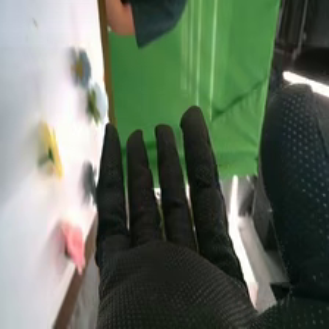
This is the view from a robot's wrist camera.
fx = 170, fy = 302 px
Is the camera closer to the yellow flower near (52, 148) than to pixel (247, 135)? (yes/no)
yes
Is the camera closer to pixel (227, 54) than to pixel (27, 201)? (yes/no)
no
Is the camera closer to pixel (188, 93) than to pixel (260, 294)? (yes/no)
yes
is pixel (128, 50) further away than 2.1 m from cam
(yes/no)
no
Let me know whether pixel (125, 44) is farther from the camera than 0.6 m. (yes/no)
yes
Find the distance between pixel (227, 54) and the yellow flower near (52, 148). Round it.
1.4 m
